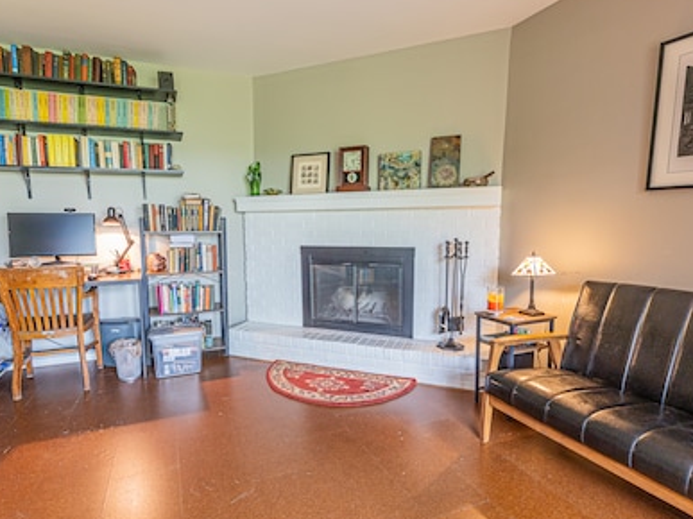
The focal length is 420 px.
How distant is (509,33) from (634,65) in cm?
96

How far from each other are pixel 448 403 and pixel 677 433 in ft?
4.27

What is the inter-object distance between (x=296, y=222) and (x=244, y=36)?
1.47 metres

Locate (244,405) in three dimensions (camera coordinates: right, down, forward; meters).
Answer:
(-0.67, 0.94, 2.66)

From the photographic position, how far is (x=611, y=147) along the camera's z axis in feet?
8.15

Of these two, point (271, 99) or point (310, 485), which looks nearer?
point (310, 485)

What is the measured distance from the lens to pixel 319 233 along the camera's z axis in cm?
362

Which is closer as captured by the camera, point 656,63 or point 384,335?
point 656,63

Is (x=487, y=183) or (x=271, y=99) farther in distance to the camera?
(x=271, y=99)

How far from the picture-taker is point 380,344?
3.29m

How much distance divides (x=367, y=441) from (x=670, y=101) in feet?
7.45

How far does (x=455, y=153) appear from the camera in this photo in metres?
3.26

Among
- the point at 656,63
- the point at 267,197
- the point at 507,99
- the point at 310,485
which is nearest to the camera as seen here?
the point at 310,485

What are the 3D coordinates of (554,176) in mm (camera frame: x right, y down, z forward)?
(1289, -522, 2794)

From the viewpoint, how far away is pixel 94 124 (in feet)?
10.1

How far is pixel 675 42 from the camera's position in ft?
7.13

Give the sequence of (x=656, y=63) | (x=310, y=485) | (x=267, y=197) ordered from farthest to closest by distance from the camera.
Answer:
(x=267, y=197)
(x=656, y=63)
(x=310, y=485)

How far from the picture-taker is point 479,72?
3.16 metres

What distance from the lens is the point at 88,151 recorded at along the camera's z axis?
3179 millimetres

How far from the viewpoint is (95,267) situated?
325 centimetres

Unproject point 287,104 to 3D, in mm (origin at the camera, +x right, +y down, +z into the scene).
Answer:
(-541, -1357, 3730)

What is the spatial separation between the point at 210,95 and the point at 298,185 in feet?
3.62

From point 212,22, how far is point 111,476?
2746mm
